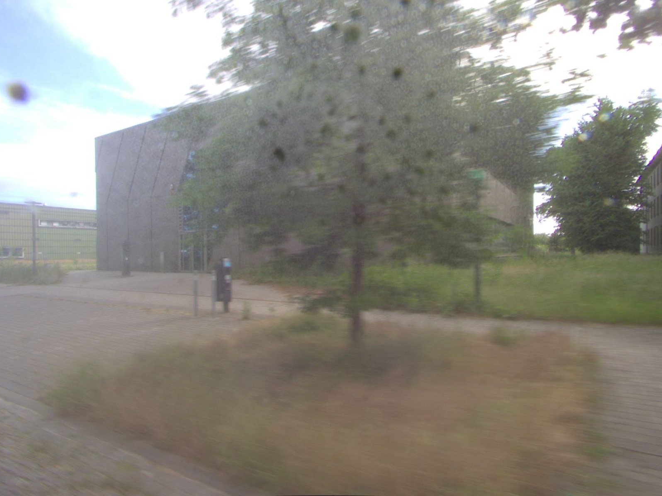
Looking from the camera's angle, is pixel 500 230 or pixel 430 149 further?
pixel 500 230

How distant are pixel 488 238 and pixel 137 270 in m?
27.4

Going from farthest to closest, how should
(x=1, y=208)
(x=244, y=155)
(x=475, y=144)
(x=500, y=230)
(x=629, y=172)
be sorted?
1. (x=1, y=208)
2. (x=629, y=172)
3. (x=500, y=230)
4. (x=244, y=155)
5. (x=475, y=144)

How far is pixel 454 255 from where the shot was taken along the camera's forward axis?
542 cm

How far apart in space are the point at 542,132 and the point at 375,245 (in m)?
1.76

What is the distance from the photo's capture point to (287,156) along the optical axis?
4.38 metres

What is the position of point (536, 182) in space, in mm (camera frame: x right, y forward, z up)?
(2356, 4701, 719)

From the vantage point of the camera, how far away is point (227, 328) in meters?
8.48

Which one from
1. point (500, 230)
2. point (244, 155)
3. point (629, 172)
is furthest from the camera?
point (629, 172)

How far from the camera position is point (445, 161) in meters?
4.00

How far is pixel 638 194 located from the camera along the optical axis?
41.2 meters

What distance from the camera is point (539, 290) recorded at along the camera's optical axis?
11.2m

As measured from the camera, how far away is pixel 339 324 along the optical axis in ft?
25.0

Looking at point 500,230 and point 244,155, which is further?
point 500,230

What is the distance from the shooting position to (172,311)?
1076 cm

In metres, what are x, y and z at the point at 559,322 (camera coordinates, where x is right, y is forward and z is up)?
(4.60, 8.23, -1.44)

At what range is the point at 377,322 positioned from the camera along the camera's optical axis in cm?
782

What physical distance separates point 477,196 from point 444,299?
230 inches

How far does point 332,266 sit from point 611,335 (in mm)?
5398

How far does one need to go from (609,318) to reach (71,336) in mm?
10576

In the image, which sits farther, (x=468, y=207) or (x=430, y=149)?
(x=468, y=207)

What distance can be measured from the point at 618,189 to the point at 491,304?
130ft

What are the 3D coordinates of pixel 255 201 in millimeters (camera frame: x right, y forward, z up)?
(-811, 4328, 473)
